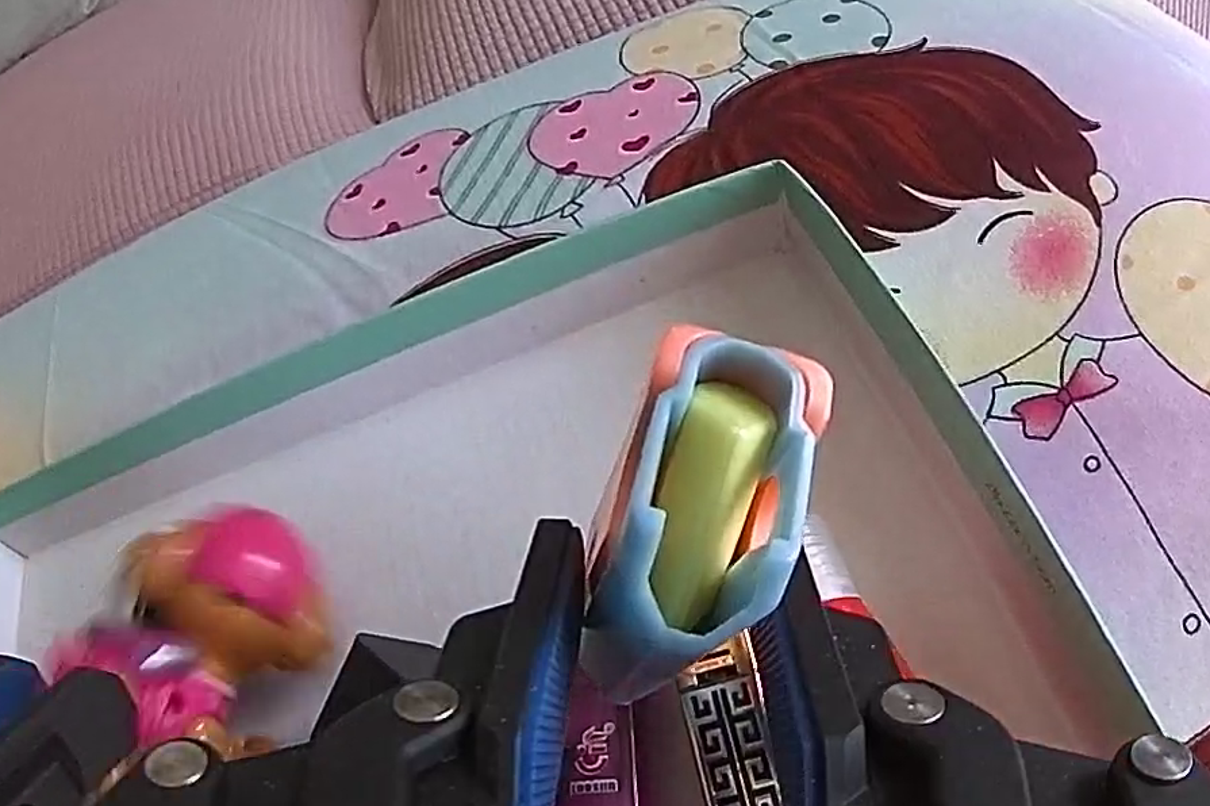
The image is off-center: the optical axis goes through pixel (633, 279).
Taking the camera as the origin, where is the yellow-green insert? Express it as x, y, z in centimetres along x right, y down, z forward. [0.6, 1.8, 9.5]
